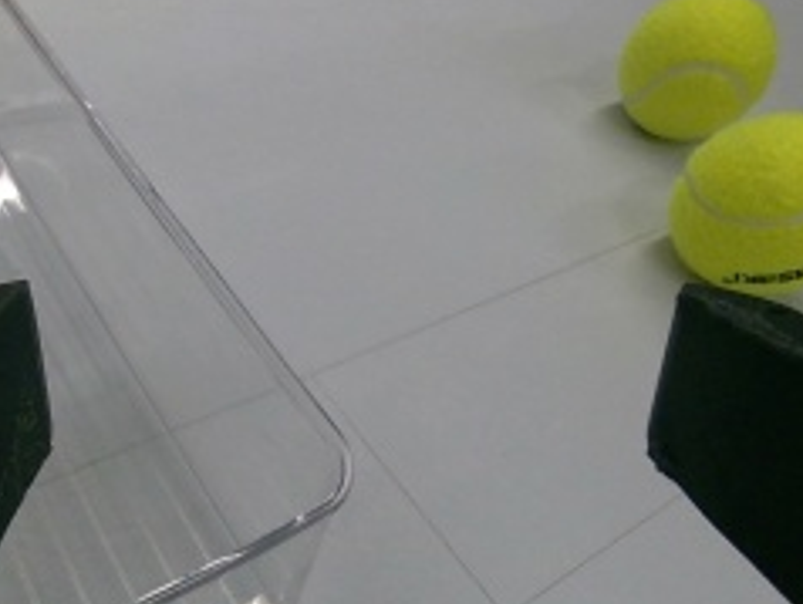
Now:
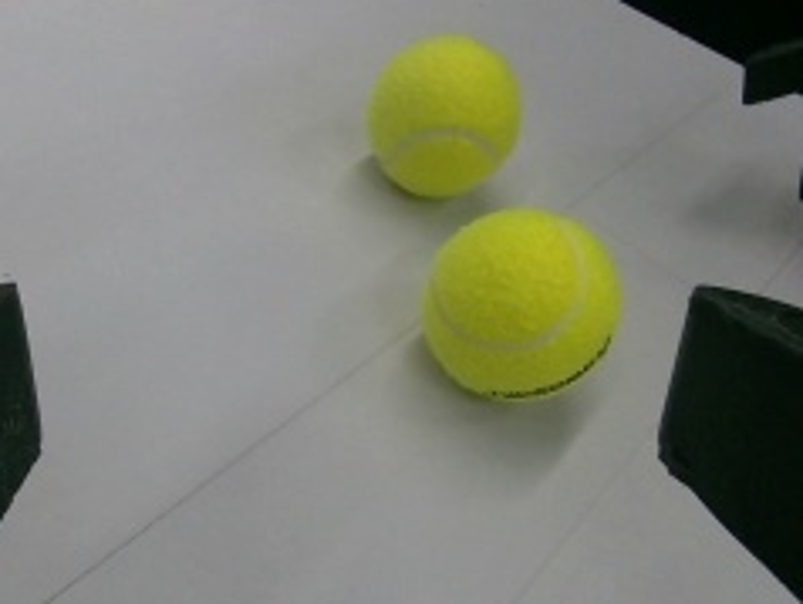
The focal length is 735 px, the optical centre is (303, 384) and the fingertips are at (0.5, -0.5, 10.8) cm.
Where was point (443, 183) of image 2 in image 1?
[689, 123]
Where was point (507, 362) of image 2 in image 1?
[760, 238]
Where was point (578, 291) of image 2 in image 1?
out of view
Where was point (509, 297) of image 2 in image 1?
[771, 175]
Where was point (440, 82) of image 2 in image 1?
[702, 21]
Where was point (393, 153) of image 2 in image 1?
[643, 89]
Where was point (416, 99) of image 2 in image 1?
[677, 35]
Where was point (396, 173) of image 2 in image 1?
[641, 115]
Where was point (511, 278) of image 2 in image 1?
[774, 159]
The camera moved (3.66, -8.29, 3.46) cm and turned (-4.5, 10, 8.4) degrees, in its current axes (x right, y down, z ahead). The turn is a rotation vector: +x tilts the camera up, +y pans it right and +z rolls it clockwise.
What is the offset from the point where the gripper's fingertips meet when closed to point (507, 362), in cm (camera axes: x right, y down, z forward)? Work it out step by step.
Match in image 1: (760, 238)
Lens distortion: small
Without the rotation = (760, 238) rotated by (4.5, -10, -8.4) degrees = (578, 139)
Parallax in y = 139 - 362 = -223 px
Pixels from centre = 139 - 384 = -245 px
Depth = (focal length * move down - pixels from centre * move ahead) / parallax = (735 * (-8.29) - (-245) * 3.46) / (-223) = (-6093.15 - (-847.7)) / (-223) = -5245.45 / (-223) = 23.5 cm
Right of the camera = (x - centre x) * depth / focal length = (507 - 303) * 23.5 / 735 = 6.5 cm
Down from the camera = (y - centre y) * depth / focal length = (362 - 384) * 23.5 / 735 = -0.7 cm
From the fingertips = (right, down, depth) - fingertips = (6.5, -0.7, 23.5) - (0.5, -0.5, 10.8) = (6.0, -0.2, 12.7) cm
Between the fingers? no
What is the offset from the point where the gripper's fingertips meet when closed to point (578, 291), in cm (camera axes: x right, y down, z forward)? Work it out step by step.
Match in image 1: out of view, so can't triangulate
Depth ≈ 22.8 cm
Right of the camera = (x - centre x) * depth / focal length = (578 - 303) * 22.8 / 735 = 8.5 cm
Down from the camera = (y - centre y) * depth / focal length = (291 - 384) * 22.8 / 735 = -2.9 cm
From the fingertips = (right, down, depth) - fingertips = (8.5, -2.9, 22.8) - (0.5, -0.5, 10.8) = (8.0, -2.4, 12.0) cm
Between the fingers? no
